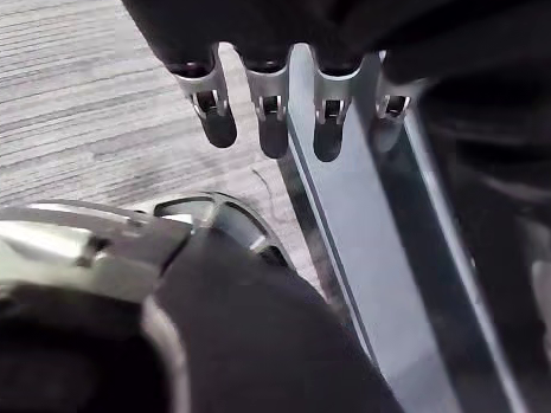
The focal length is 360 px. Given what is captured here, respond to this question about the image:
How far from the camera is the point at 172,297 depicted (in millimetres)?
85

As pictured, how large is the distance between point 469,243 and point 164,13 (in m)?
0.533

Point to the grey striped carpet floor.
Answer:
(45, 86)

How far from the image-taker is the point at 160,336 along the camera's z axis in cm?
7.4

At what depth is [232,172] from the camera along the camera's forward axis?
0.577 m

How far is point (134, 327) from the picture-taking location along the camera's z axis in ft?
0.268

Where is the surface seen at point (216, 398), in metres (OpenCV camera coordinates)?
(-0.011, 0.035, 0.064)

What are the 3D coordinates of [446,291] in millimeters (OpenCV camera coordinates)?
(250, 124, 494)

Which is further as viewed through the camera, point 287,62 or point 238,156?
point 238,156

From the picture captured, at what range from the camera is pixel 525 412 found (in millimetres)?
509

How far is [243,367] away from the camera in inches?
2.80

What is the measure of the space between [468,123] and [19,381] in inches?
3.99

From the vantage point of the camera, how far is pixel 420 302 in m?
0.486

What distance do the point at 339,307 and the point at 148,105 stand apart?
15.61 inches

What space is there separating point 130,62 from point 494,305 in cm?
64.4

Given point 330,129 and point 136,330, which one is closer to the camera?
point 136,330

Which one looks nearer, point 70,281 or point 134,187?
point 70,281

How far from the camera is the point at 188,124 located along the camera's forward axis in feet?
1.861
